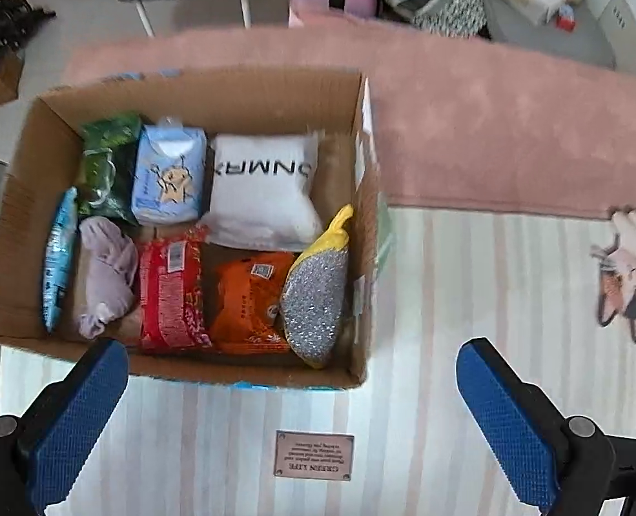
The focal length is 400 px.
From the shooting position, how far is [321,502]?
0.33 metres

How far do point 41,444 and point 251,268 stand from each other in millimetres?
263

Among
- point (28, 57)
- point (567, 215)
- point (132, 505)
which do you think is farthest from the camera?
point (28, 57)

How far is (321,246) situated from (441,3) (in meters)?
0.86

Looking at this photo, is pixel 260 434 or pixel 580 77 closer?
pixel 260 434

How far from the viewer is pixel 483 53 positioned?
1.394 feet

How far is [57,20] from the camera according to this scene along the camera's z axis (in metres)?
1.30

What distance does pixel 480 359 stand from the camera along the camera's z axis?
100 mm

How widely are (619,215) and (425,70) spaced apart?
11.76 inches

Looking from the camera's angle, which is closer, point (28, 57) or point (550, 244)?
point (550, 244)

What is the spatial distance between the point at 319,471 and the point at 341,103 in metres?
0.34

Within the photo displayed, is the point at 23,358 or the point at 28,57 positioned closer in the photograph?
the point at 23,358

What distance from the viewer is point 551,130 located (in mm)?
403

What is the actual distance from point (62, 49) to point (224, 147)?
1.56 metres

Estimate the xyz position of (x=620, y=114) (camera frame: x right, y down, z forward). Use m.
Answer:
(0.431, -0.187, 0.411)

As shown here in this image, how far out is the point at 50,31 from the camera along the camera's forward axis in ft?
4.24

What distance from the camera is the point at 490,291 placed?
368 millimetres

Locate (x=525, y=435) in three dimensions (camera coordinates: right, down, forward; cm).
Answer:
(4.7, 4.1, 7.5)

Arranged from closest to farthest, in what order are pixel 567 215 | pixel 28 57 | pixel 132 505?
pixel 132 505 < pixel 567 215 < pixel 28 57

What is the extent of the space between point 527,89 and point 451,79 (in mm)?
106

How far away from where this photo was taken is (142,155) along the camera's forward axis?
1.157ft

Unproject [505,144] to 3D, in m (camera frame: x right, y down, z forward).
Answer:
(0.212, -0.122, 0.399)

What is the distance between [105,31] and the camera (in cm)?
127.3
